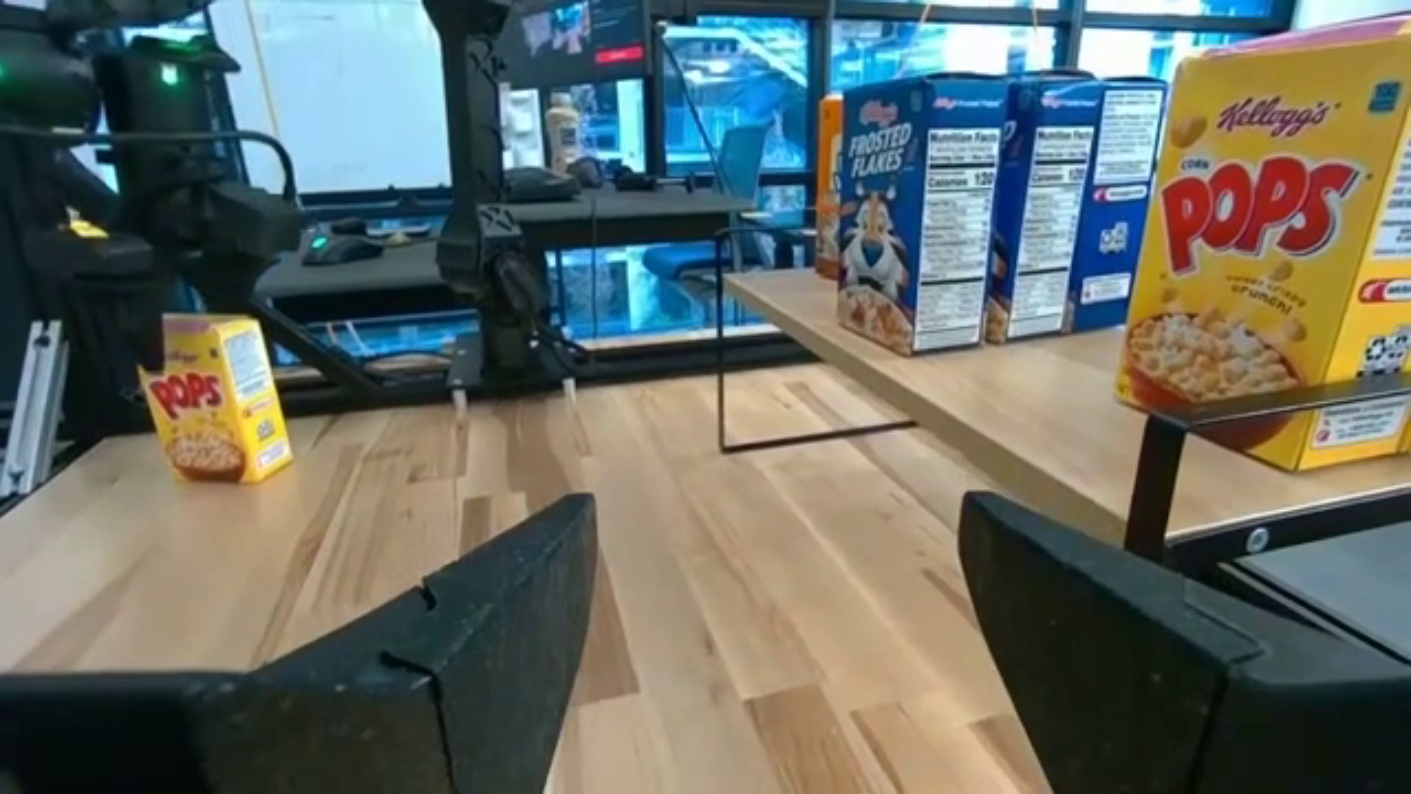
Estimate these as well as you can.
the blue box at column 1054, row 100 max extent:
0.119 m
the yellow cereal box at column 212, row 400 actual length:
0.129 m
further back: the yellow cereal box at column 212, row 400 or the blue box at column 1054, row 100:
the yellow cereal box
